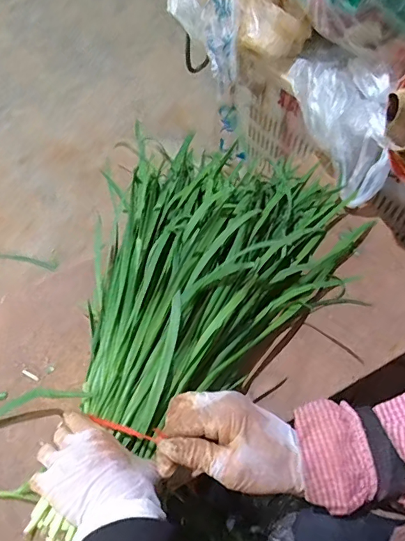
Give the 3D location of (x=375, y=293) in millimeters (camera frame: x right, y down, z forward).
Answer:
(213, 31, 571)

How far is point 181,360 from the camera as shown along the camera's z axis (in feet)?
1.448

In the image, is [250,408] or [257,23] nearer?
[250,408]

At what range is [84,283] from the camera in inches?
21.86

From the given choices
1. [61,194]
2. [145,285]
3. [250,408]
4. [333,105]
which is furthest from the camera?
[61,194]

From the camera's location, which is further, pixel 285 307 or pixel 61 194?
pixel 61 194

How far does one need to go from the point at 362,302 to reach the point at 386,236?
0.103 m

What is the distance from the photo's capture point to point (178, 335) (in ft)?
1.478

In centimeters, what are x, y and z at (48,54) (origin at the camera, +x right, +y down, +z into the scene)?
(-38.5, -53.1, 116.9)

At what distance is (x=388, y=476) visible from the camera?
1.047 ft

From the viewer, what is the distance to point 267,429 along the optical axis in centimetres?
32.4

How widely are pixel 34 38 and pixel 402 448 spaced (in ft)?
4.075

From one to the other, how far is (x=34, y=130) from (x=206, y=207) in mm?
662

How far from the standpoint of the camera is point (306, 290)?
54.5 cm

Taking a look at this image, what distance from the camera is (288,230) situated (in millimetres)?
605

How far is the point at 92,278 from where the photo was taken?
55.7 cm

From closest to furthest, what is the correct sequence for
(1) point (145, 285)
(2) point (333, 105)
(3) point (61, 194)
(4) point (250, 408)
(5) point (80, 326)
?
(4) point (250, 408) < (1) point (145, 285) < (5) point (80, 326) < (2) point (333, 105) < (3) point (61, 194)

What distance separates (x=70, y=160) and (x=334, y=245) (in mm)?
645

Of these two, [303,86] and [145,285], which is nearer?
[145,285]

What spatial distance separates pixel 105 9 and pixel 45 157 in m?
0.483

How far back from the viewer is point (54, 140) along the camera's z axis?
1038mm

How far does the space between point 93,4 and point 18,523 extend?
125.1 centimetres

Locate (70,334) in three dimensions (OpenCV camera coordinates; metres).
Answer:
(-0.157, 0.077, 0.528)
